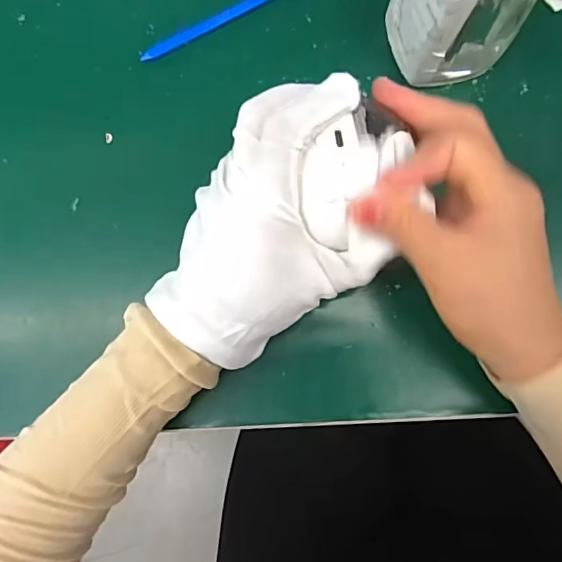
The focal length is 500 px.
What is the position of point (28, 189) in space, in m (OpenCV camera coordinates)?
(-0.154, -0.056, 0.305)

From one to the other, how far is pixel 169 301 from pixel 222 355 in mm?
37

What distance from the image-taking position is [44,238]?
11.78 inches

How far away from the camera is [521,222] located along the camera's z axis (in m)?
0.200

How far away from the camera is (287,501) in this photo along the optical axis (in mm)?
491

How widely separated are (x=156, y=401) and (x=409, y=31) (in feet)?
0.781

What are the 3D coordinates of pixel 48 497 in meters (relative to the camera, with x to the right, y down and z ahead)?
(-0.104, 0.096, 0.230)

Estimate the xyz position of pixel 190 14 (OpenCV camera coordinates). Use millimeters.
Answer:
(-59, -175, 319)

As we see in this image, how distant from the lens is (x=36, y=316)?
11.54 inches

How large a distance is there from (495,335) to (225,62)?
0.231 m

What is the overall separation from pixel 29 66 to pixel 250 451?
0.379 metres

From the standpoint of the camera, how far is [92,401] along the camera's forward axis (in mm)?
239

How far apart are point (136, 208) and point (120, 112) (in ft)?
0.209

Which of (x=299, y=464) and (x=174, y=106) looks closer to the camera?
(x=174, y=106)

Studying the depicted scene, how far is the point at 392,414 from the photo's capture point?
288 millimetres

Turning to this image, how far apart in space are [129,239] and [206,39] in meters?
0.139

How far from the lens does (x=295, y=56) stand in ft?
1.031

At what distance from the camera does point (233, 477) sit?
49.5cm

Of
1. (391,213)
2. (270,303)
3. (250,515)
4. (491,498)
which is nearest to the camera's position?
(391,213)

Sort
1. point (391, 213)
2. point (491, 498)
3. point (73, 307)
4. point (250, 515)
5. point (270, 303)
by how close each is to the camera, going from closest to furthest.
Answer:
point (391, 213) < point (270, 303) < point (73, 307) < point (491, 498) < point (250, 515)

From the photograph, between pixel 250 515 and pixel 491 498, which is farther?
pixel 250 515

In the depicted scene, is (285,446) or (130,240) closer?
(130,240)
